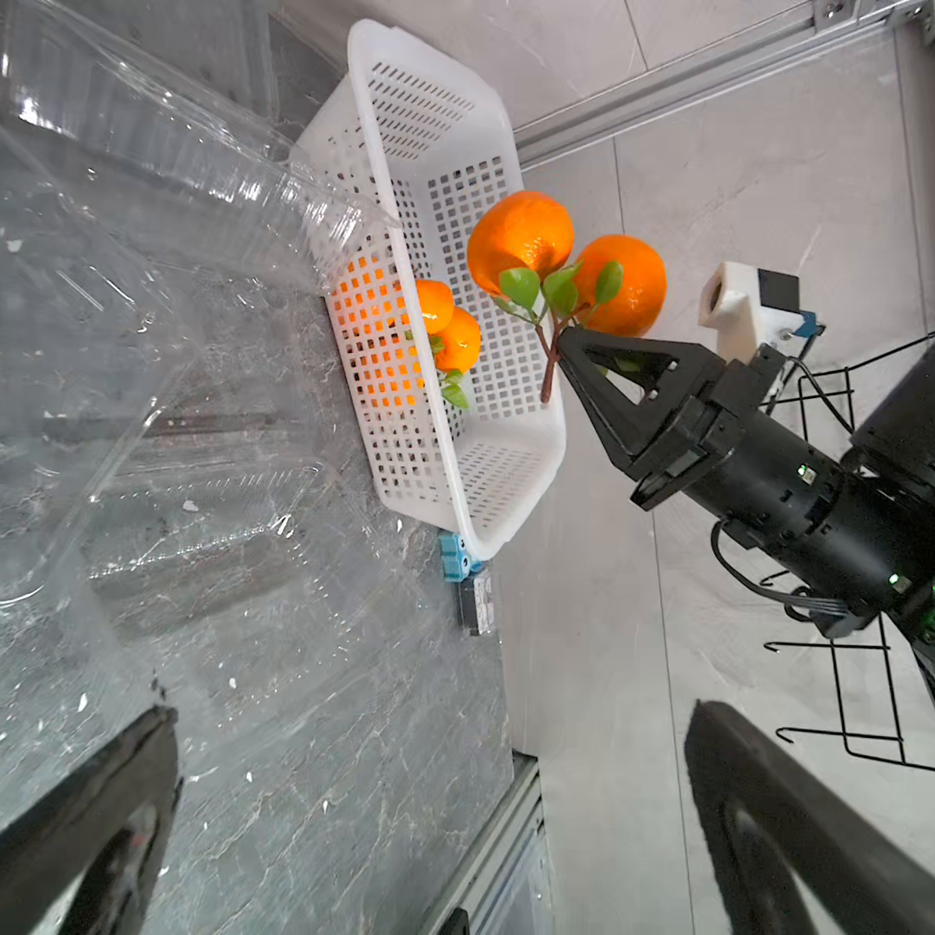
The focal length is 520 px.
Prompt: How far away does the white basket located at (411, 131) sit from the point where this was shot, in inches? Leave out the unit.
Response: 18.0

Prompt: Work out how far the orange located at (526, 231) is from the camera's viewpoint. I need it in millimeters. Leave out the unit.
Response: 303

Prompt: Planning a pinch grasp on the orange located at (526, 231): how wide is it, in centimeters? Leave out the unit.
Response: 4.1

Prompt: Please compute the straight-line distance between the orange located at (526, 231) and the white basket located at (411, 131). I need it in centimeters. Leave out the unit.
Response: 22.2

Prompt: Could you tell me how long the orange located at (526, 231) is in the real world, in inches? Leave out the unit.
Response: 2.5

